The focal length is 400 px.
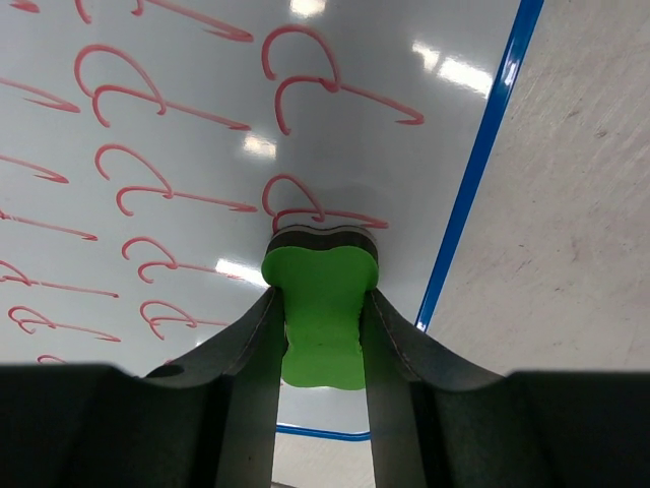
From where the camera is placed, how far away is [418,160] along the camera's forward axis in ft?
0.427

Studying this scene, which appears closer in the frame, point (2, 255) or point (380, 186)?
point (380, 186)

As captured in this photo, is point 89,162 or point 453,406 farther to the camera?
point 89,162

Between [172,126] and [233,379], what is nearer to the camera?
[233,379]

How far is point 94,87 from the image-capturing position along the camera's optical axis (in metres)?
0.124

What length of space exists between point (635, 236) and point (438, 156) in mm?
80

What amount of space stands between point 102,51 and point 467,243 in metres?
0.137

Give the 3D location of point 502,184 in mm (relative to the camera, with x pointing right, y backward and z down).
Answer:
(60, -133, -22)

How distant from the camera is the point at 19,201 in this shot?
148mm

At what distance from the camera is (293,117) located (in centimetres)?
12.5

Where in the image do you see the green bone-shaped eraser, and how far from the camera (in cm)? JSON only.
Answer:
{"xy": [322, 306], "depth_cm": 14.8}

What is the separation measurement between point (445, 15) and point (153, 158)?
4.03 inches

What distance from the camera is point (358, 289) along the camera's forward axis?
0.145 meters

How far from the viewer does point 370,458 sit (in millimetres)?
231

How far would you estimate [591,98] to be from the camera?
116 millimetres

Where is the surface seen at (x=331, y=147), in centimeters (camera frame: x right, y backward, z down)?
(0.2, -13.0, -3.3)

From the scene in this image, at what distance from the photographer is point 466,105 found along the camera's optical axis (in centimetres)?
12.0

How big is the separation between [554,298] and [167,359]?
0.178m
